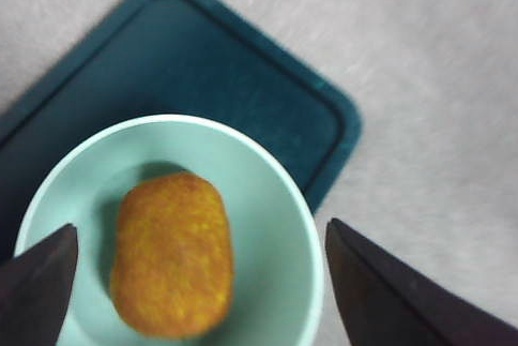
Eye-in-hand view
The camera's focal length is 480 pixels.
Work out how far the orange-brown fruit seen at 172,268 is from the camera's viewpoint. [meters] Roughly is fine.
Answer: Approx. 0.20 m.
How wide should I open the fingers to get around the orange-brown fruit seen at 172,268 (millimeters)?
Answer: Approx. 51 mm.
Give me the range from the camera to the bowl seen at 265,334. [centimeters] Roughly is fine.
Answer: Approx. 21 cm.
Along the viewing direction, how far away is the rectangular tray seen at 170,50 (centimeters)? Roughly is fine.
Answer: Approx. 29 cm.
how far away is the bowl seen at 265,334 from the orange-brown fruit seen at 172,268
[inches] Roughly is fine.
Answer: Approx. 2 in.
